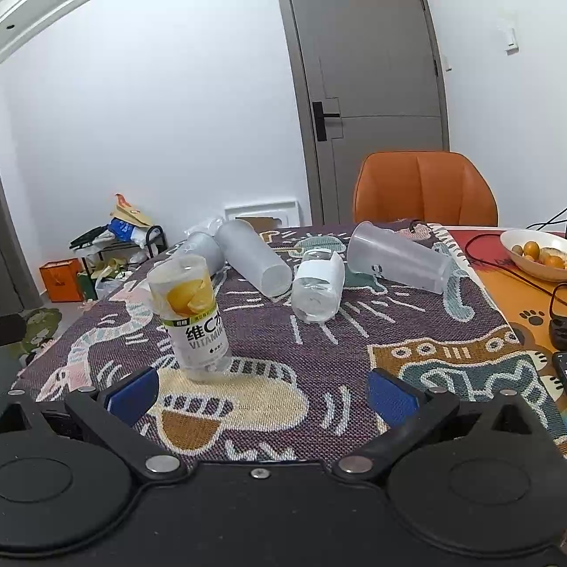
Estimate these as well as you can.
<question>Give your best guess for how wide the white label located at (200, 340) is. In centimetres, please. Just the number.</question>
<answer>5.5</answer>
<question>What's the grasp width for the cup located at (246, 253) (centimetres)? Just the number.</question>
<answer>6.1</answer>
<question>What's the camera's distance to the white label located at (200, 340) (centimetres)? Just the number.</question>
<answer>31.0</answer>
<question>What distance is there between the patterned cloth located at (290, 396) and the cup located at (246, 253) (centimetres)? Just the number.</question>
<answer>26.5</answer>
